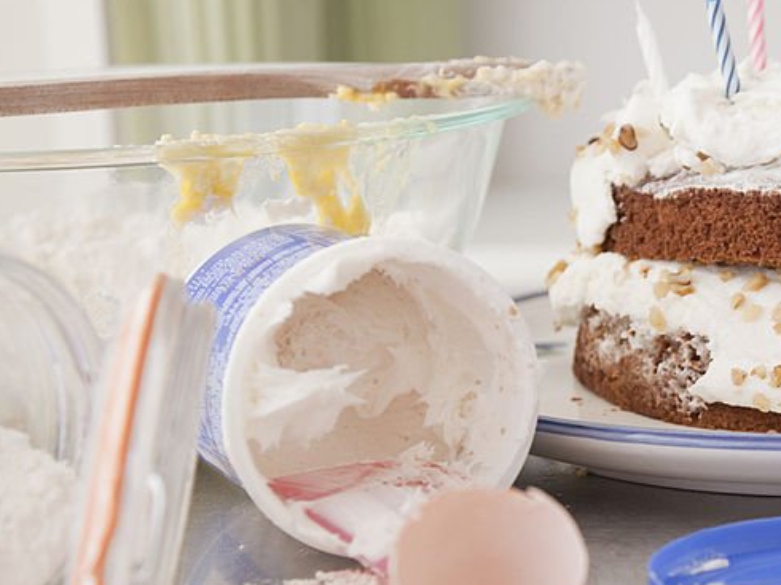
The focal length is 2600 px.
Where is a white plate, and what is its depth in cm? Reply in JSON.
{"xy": [679, 443], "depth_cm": 88.7}
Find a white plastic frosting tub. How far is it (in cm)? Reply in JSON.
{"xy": [357, 372], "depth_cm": 89.3}
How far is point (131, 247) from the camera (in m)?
0.951
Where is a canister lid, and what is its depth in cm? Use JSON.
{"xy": [139, 471], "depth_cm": 74.2}
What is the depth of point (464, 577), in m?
0.773
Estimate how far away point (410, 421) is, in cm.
90.8
